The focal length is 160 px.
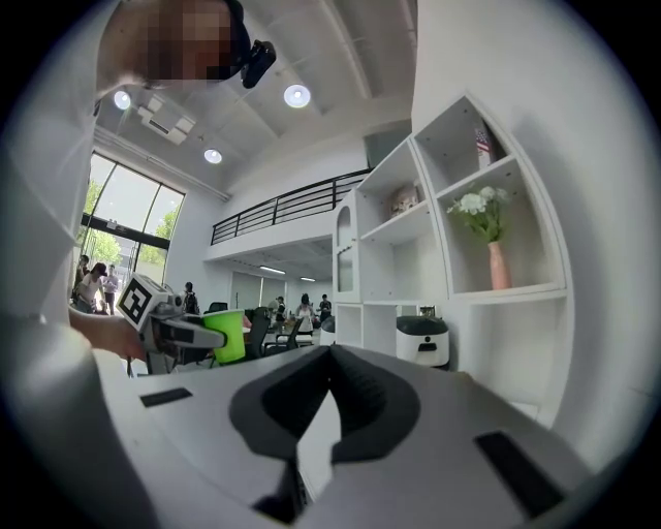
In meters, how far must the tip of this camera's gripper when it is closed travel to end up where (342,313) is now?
0.884

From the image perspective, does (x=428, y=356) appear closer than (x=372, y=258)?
No

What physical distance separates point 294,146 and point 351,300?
479.1cm

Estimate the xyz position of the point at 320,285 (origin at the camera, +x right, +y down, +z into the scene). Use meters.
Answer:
(-0.432, 0.835, 6.084)

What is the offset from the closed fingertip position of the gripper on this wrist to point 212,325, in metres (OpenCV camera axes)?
(-0.170, 0.038, 0.082)

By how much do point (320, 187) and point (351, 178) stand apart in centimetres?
68.5

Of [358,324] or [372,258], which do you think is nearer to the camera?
[372,258]

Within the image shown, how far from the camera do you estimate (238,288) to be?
17.764ft

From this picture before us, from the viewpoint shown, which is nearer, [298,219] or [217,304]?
[217,304]

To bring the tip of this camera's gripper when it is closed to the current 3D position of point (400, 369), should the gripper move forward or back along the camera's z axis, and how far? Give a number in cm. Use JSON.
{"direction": "back", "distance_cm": 4.4}

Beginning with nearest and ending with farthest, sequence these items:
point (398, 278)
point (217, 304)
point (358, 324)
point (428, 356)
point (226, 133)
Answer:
point (398, 278) < point (358, 324) < point (428, 356) < point (217, 304) < point (226, 133)

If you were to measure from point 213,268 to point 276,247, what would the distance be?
11.004 feet

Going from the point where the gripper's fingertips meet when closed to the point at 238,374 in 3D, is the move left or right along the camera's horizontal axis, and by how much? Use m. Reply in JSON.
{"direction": "left", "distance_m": 0.034}

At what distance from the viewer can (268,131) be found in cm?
361.7

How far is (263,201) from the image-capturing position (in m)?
3.821

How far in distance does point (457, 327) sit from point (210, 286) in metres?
6.309

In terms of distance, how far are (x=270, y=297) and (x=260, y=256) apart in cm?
247.2

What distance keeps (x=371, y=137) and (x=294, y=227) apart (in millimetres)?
2744

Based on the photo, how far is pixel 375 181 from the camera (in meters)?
0.773

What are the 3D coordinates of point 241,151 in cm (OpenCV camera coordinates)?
(-308.6, -386.7, 418.1)

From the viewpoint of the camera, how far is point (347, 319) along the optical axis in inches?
37.57

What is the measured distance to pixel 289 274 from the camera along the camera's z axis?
6.144 metres

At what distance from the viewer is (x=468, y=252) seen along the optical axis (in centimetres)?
40.5

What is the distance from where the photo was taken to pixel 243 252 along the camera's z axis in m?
3.622

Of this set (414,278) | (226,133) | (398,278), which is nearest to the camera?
(414,278)

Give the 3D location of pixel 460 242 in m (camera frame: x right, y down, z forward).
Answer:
(0.398, -0.069, 0.400)

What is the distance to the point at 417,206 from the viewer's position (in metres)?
0.478
